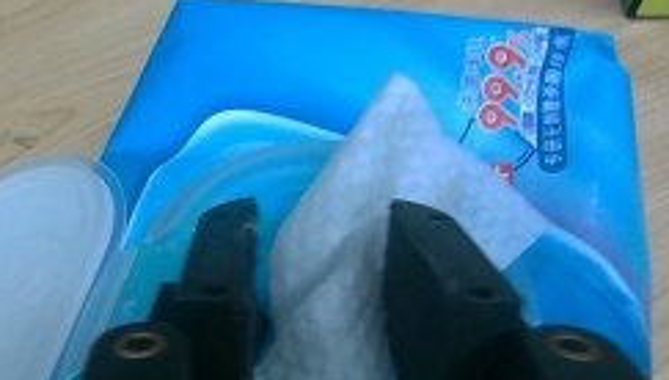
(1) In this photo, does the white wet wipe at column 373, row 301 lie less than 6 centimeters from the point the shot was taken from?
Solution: no
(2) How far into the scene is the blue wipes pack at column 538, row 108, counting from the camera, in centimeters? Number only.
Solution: 13.9
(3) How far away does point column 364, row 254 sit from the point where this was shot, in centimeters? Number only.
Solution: 10.0
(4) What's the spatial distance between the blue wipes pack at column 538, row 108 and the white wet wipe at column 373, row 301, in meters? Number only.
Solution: 0.067
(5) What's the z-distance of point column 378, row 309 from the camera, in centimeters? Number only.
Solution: 9.8
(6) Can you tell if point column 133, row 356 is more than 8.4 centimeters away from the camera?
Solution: no
